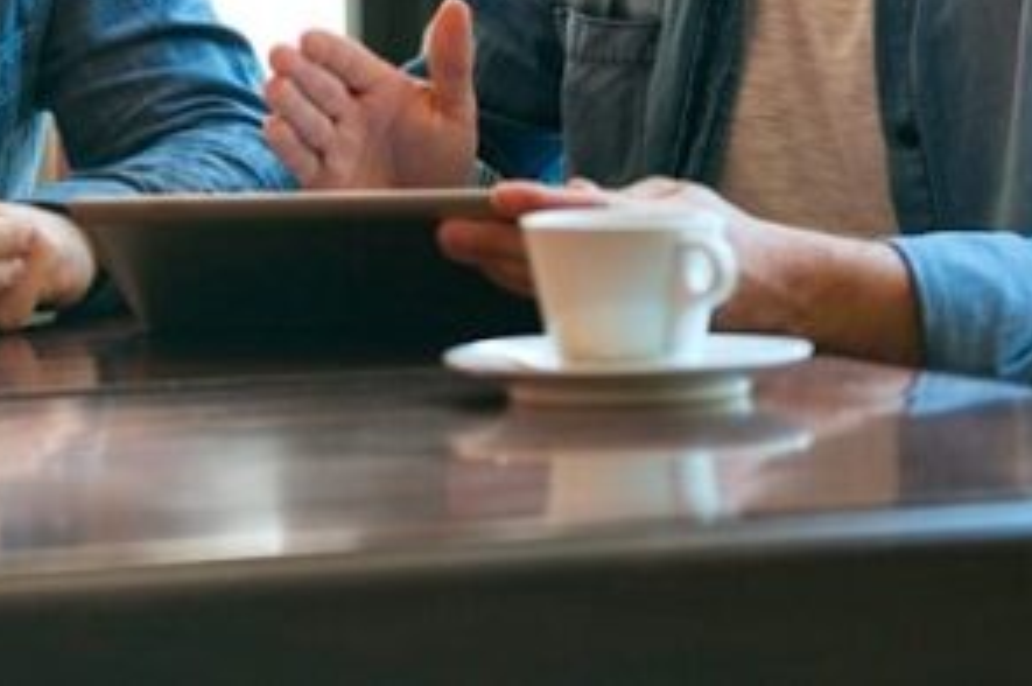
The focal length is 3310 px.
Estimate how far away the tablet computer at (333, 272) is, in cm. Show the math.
Edges: (118, 296), (526, 299)
Real size ~ 21.1 cm
Size in the image = sqrt((526 - 118)**2 + (299 - 296)**2) = 408 px
Distance from the camera = focal length * real size / size in the image = 3310 * 21.1 / 408 = 171.2 cm
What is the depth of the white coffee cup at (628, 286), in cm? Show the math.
Edges: (530, 277), (737, 277)
Real size ~ 8.3 cm
Size in the image = 737 - 530 = 207 px
Distance from the camera = focal length * real size / size in the image = 3310 * 8.3 / 207 = 132.7 cm
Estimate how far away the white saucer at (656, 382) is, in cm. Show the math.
Edges: (442, 366), (807, 361)
Real size ~ 14.5 cm
Size in the image = sqrt((807 - 442)**2 + (366 - 361)**2) = 365 px
Distance from the camera = focal length * real size / size in the image = 3310 * 14.5 / 365 = 131.5 cm
